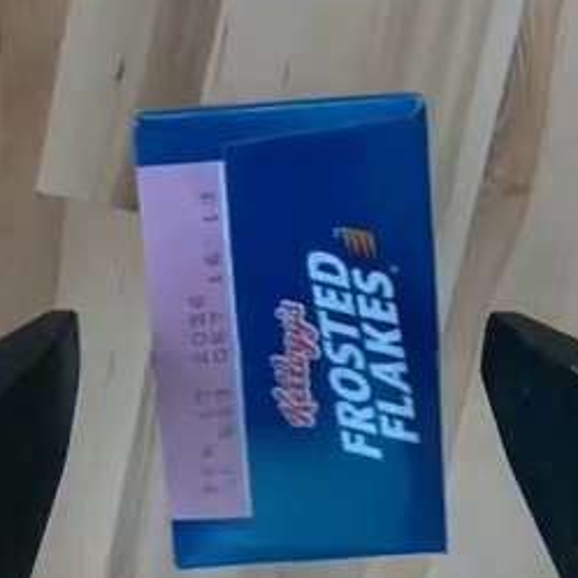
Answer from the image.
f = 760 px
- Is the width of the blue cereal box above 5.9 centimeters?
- No.
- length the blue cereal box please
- Roughly 6.8 centimeters.
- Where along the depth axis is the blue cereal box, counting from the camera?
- Roughly 10.6 centimeters.
